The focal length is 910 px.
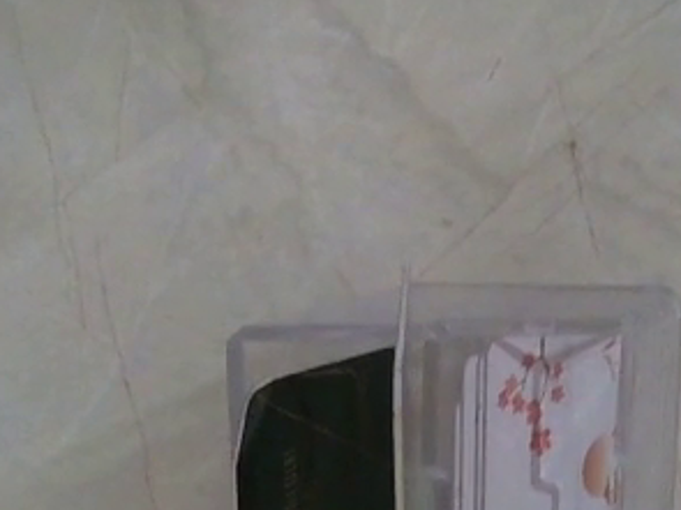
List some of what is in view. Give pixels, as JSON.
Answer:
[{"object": "clear tray", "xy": [654, 462]}, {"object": "credit card", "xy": [402, 462]}]

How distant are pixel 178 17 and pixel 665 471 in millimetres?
149

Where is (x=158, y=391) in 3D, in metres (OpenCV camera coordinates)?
(-0.043, 0.032, 0.215)

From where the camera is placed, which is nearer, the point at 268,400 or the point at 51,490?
the point at 268,400

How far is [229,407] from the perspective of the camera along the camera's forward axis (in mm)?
212

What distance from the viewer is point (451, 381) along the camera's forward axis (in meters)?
0.155

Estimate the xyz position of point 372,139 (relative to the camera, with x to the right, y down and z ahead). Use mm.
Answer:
(7, -25, 204)

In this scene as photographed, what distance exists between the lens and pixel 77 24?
21.3cm

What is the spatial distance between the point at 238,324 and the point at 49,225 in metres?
0.050

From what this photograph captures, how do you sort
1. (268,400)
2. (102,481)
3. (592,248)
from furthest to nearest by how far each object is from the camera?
(102,481), (592,248), (268,400)

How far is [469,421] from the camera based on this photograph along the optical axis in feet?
0.504

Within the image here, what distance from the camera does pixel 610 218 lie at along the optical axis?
19.6 cm

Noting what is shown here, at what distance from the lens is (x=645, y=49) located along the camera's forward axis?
19.4cm

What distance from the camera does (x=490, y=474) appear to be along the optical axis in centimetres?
15.6

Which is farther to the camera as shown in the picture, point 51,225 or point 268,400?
point 51,225

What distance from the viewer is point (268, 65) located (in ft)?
0.678

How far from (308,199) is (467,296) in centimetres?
4.2

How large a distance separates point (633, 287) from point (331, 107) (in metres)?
0.077
